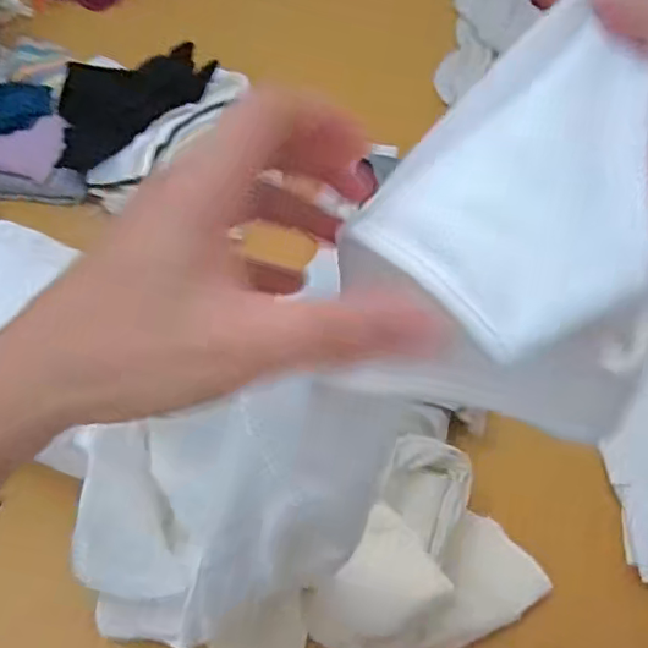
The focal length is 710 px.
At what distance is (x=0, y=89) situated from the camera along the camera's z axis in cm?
127.8

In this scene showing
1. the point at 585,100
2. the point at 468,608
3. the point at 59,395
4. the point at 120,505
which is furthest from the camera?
the point at 468,608

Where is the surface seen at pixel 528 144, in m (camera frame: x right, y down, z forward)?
(0.062, -0.055, 0.218)

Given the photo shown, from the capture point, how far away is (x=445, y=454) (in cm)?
85.1

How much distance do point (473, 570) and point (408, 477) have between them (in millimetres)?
121

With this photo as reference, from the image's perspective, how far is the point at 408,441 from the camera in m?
0.837

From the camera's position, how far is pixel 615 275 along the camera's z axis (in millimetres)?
198

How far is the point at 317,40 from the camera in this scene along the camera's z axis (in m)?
1.655

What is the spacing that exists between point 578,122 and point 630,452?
787 mm

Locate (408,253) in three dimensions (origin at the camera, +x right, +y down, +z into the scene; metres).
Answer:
(0.026, -0.022, 0.220)

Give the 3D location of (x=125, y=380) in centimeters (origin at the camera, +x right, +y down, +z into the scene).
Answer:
(-5.4, 1.5, 18.9)

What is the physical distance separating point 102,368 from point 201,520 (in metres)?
0.574

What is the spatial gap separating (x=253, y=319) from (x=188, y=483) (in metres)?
0.569

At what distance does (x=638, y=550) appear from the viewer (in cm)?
87.2

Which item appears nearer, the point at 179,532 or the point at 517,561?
the point at 179,532

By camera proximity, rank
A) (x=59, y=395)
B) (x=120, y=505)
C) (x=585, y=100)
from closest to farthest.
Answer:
(x=59, y=395) < (x=585, y=100) < (x=120, y=505)

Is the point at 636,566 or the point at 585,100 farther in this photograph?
the point at 636,566

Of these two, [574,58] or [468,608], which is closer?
[574,58]

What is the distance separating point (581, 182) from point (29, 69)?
4.465ft

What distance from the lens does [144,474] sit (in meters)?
0.713

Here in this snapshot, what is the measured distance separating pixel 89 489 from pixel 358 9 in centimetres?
133.4

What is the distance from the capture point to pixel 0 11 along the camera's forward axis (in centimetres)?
123.7

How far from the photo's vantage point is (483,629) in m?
0.809
